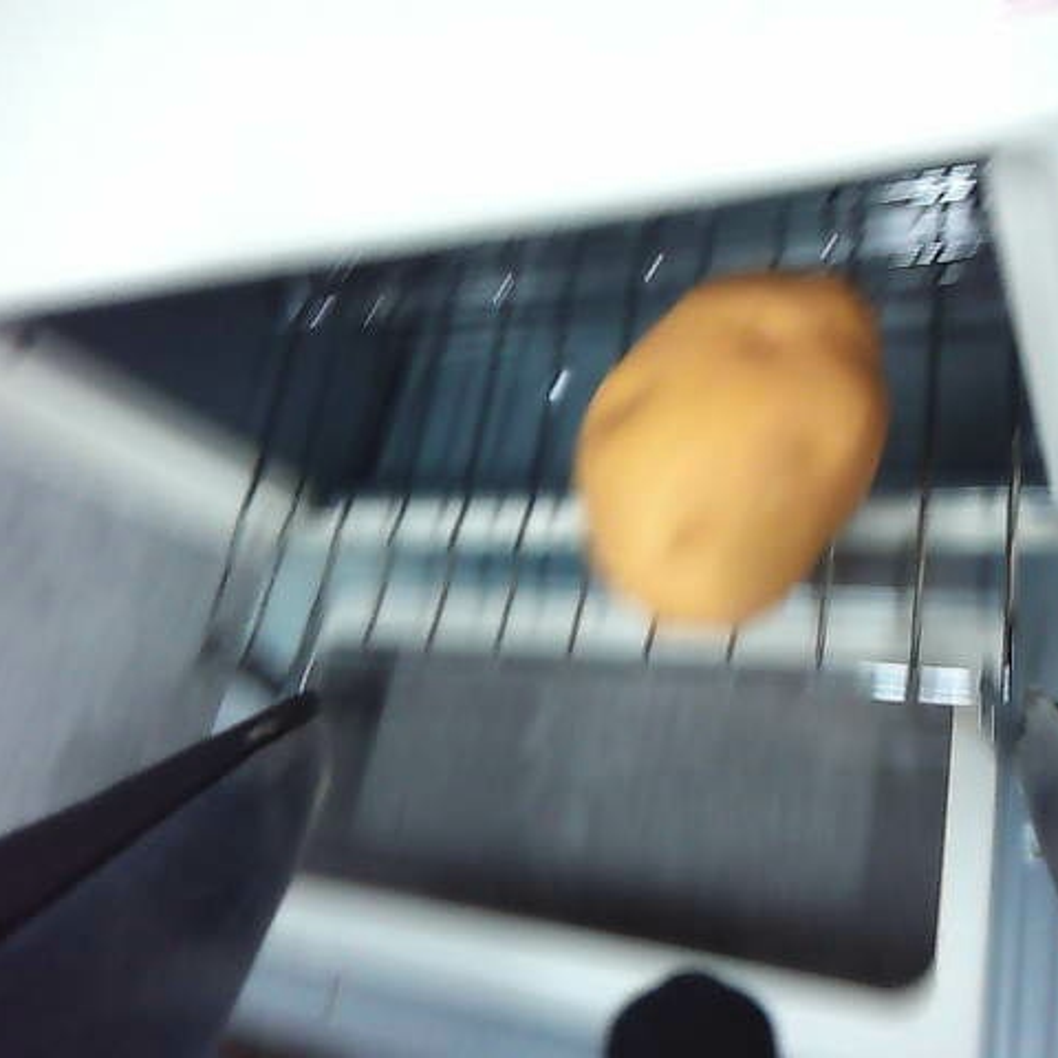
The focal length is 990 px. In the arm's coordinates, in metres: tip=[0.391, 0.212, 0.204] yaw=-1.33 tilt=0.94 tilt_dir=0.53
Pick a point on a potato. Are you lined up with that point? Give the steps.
Potato: pixel (730, 441)
Where the gripper would land if lowered straight down: (903, 913)
Gap right in the image ≈ -0.002 m
Gap up in the image ≈ 0.067 m
Image right, in the arm's axes = (cos(yaw), sin(yaw)) = (cos(-1.33), sin(-1.33)) = (0.238, -0.971)
Image up, in the arm's axes = (-sin(yaw), cos(yaw)) = (0.971, 0.238)
Move = gap right · image right + gap up · image up = -0.002 · (0.238, -0.971) + 0.067 · (0.971, 0.238) = (0.065, 0.018) m
New position = tip + move = (0.391, 0.212) + (0.065, 0.018) = (0.456, 0.230) m
Distance to move = √(0.065² + 0.018²) = 0.067 m
Lined up (within 0.02 m)? 0.067 ≥ 0.02, so no
